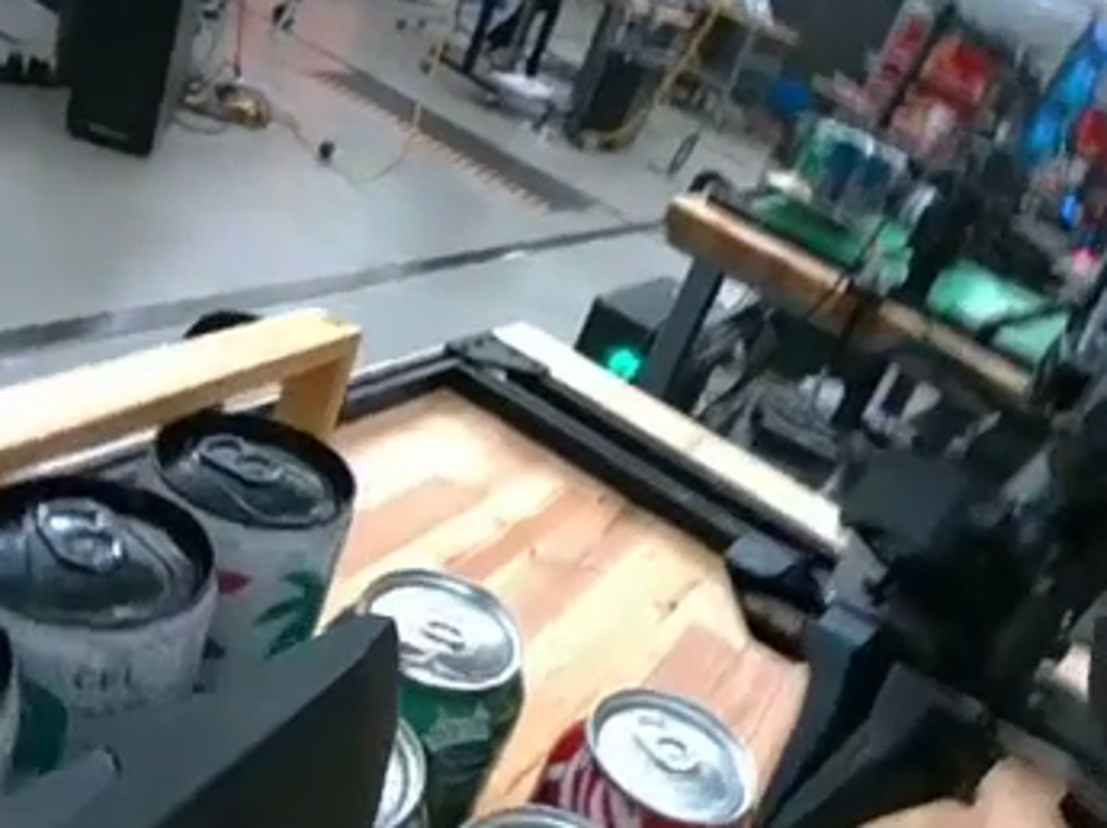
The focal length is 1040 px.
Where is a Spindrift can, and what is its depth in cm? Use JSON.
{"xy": [72, 553], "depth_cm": 22.9}
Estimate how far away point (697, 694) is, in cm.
56.4
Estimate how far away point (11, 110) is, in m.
3.134
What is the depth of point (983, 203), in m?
1.720
